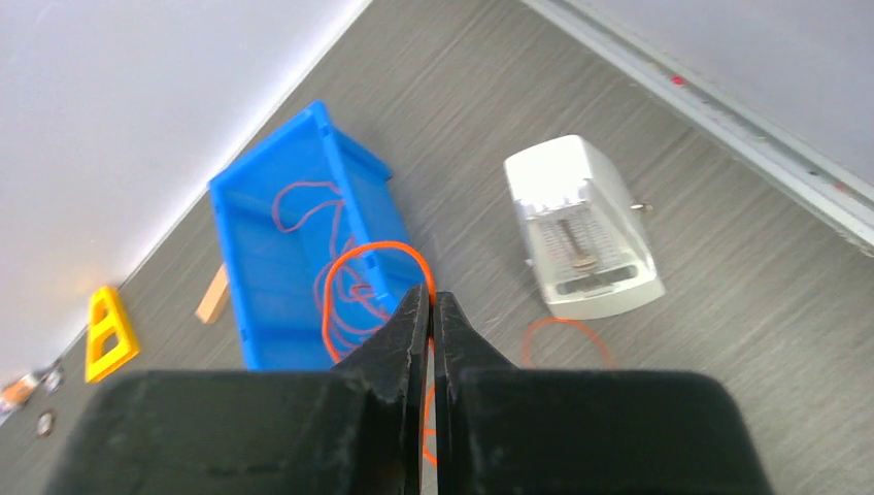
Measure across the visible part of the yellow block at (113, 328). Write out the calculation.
True span ≈ 11.8 cm
Opposite edges: (111, 373), (116, 292)
Span in pixels = √((116 - 111)² + (373 - 292)²) = 81 px
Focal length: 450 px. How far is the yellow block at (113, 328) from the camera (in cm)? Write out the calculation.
Depth = focal length × true span / span in pixels = 450 × 11.8 / 81 = 65.6 cm
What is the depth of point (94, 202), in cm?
57.0
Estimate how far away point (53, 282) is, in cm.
61.7
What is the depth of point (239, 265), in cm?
42.2
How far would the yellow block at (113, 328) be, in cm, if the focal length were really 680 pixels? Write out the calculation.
Depth = focal length × true span / span in pixels = 680 × 11.8 / 81 = 99.1 cm
